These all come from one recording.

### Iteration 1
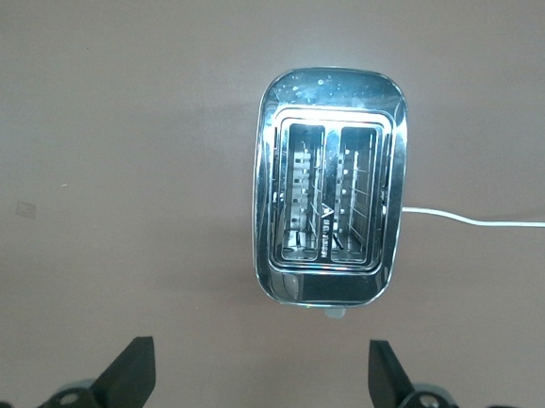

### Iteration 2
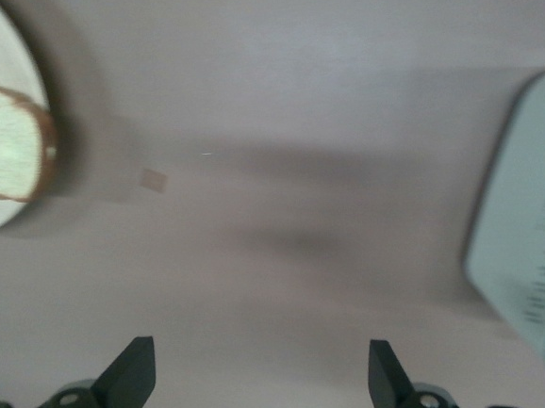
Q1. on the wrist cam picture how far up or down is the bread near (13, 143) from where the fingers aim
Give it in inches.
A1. Just 4.4 inches up.

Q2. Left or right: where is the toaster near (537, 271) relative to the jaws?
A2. Right, I think.

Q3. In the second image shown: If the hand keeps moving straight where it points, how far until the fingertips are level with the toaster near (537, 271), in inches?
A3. About 4.7 inches, forward only.

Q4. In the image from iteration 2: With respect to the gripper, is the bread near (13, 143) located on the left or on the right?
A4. Pretty sure it's left.


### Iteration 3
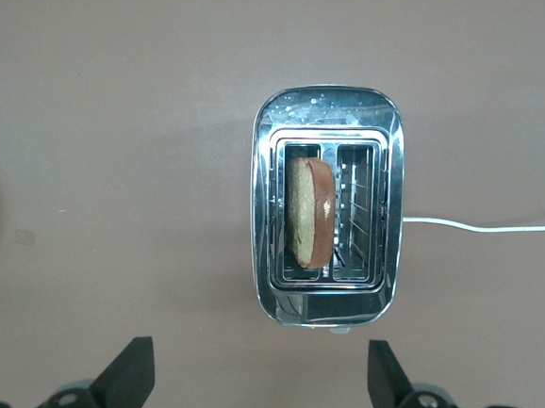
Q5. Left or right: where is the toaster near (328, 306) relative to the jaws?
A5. Right, judging by the image.

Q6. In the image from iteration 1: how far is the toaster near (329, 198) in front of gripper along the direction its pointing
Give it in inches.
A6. About 8.6 inches along the axis.

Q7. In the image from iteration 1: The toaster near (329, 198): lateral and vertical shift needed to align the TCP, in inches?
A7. Approximately 2.1 inches right and 2.1 inches up.

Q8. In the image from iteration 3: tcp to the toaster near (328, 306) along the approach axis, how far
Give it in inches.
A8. Roughly 8.3 inches ahead of the tips.

